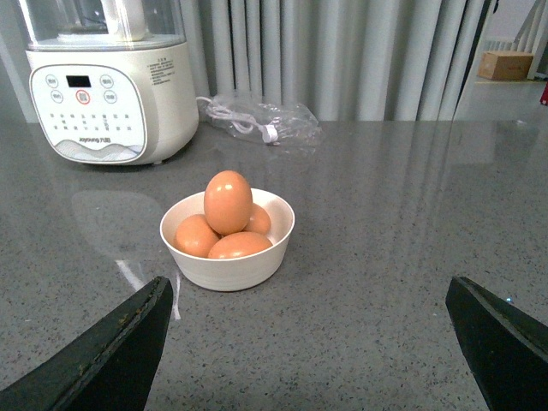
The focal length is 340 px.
Determine whether a 40 cm forward translation of the gripper moves the fingertips beyond the point level with the top egg @ column 229, row 201.

Yes.

Advancing 27 cm: do the gripper fingertips stop short of the bowl @ column 241, row 270?

No.

gripper needs to avoid the top egg @ column 229, row 201 — move left or right?

right

left or right: which way must the bowl @ column 241, row 270 be moved to line up with the gripper?

right

Image-space vertical direction needed to move the top egg @ column 229, row 201 onto the bowl @ column 241, row 270: up or down?

down

